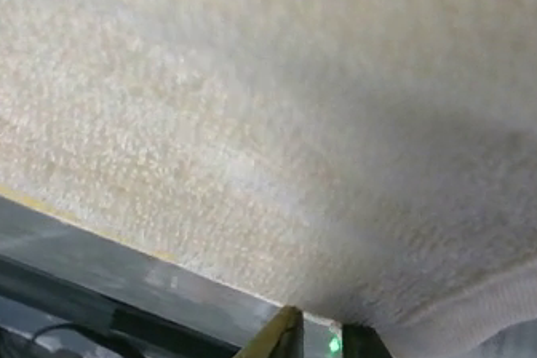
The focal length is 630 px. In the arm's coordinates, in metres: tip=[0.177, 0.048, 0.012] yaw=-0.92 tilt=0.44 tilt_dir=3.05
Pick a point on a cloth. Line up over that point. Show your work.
Cloth: pixel (438, 104)
Where the gripper would land: (321, 317)
Offset right in the image ≈ 0.016 m
Offset up in the image ≈ 0.088 m
Image right, in the arm's axes = (cos(yaw), sin(yaw)) = (cos(-0.92), sin(-0.92)) = (0.606, -0.796)
Image up, in the arm's axes = (-sin(yaw), cos(yaw)) = (0.796, 0.606)
Move = offset right × image right + offset up × image up = 0.016 × (0.606, -0.796) + 0.088 × (0.796, 0.606) = (0.080, 0.041) m
New position = tip + move = (0.177, 0.048) + (0.080, 0.041) = (0.257, 0.089) m
Length of the move = √(0.080² + 0.041²) = 0.090 m
Lined up already (within 0.02 m)? 0.090 ≥ 0.02, so no
